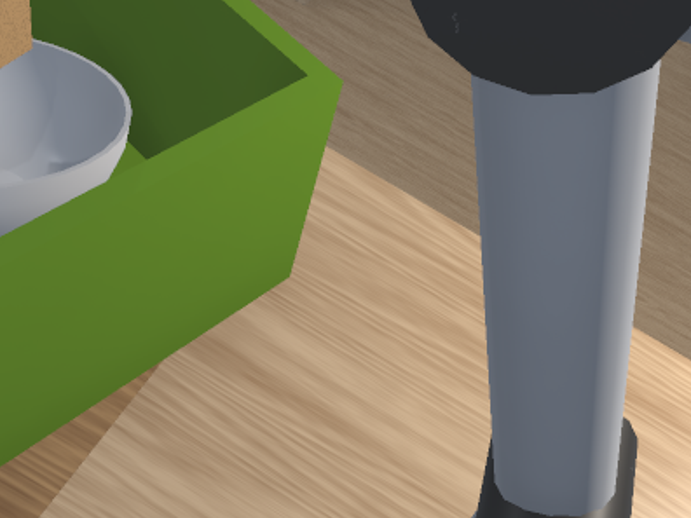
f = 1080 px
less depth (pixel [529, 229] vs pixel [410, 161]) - pixel [529, 229]
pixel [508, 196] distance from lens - 11.0 inches
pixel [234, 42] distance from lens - 23.6 inches
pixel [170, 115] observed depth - 26.9 inches
